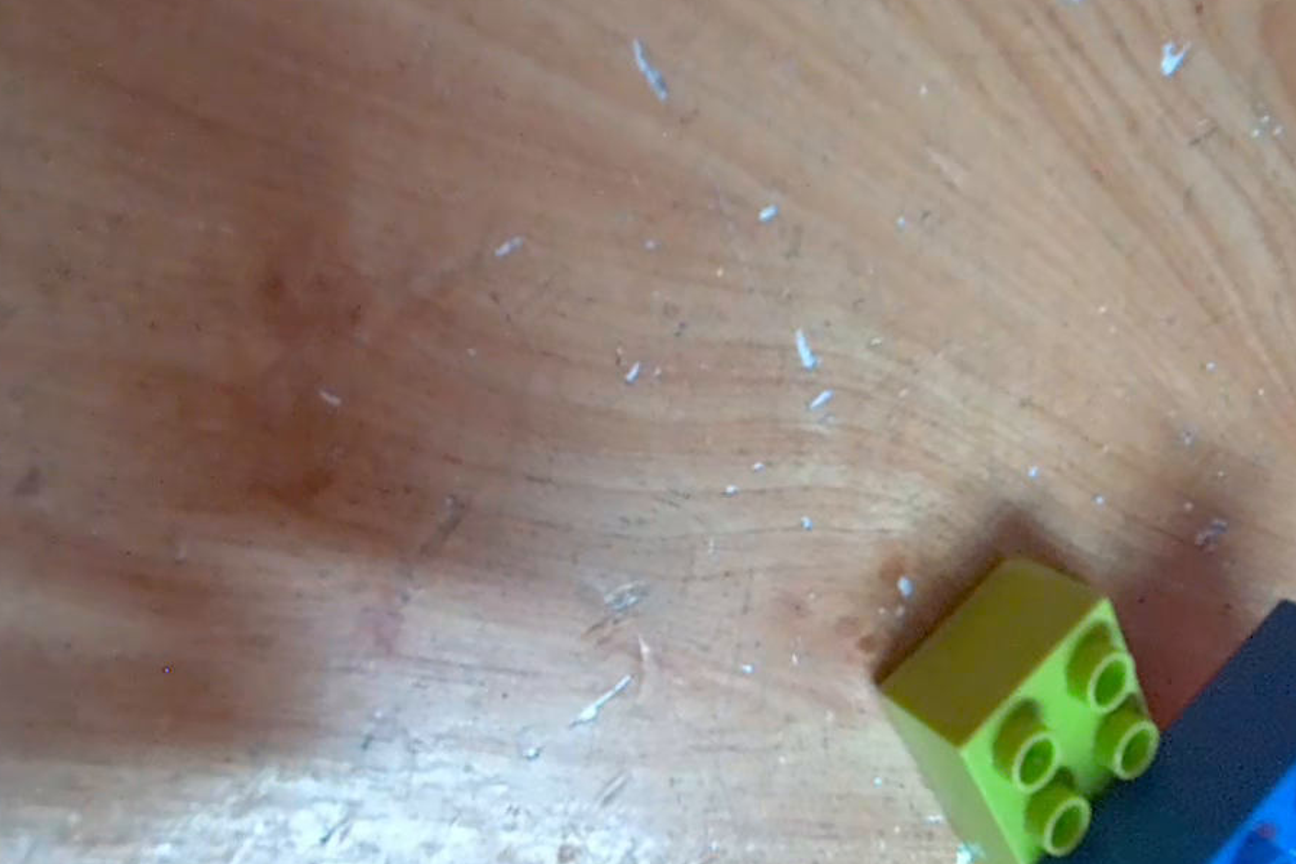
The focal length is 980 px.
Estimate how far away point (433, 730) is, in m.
0.125
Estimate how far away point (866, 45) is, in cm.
12.5
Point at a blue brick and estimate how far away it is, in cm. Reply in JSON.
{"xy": [1221, 843], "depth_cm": 14.4}
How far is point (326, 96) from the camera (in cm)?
10.0
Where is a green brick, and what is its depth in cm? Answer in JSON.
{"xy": [1018, 709], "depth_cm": 14.2}
